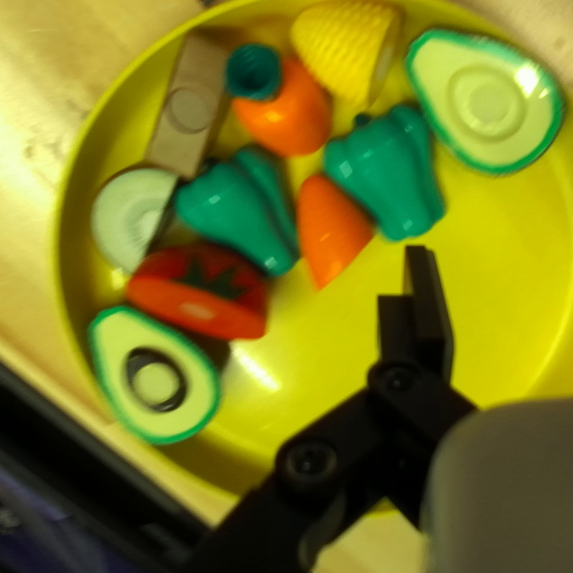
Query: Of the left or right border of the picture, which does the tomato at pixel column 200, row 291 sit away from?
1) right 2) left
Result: 1)
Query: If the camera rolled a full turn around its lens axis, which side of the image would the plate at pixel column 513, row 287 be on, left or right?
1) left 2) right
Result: 2)
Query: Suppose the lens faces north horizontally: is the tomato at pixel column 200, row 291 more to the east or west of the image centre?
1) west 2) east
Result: 1)
